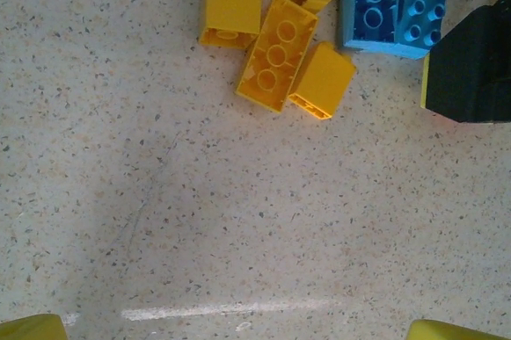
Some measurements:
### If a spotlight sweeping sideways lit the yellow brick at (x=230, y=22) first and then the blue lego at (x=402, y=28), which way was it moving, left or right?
right

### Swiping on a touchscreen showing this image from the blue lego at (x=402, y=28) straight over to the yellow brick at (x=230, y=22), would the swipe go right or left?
left

